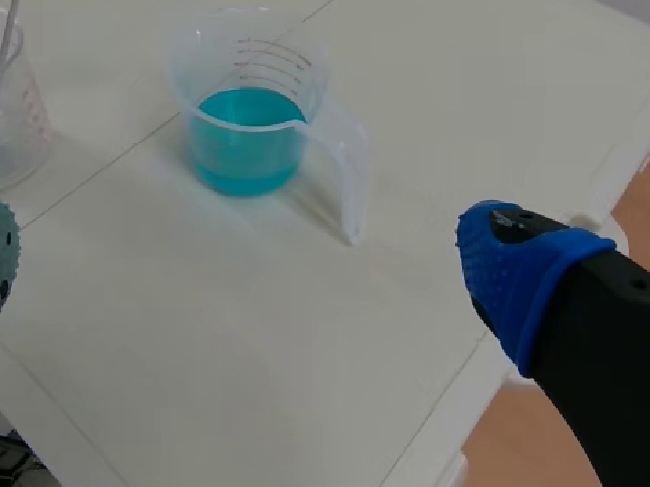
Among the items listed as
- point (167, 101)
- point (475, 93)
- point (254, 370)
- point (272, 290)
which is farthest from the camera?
point (475, 93)

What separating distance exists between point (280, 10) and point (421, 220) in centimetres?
22.6

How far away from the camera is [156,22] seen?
427mm

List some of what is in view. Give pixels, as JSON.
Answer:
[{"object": "blue beaker", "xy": [249, 113]}]

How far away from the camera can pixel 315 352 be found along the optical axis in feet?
1.032

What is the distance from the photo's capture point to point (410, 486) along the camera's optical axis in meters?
0.287

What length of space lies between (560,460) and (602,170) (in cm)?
27.0

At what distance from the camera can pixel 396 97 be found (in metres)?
0.415

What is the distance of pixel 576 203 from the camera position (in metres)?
0.385

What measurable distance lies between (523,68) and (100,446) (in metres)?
0.409

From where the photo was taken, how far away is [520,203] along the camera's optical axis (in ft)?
1.245

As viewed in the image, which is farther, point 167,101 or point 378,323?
point 167,101

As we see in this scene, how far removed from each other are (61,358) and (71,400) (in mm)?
25

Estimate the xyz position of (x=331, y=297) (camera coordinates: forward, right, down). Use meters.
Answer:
(0.331, 0.004, 0.032)

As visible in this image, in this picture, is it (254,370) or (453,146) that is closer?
(254,370)

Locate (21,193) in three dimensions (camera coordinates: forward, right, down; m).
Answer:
(0.339, -0.199, -0.032)

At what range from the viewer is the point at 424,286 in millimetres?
342

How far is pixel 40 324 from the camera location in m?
0.303
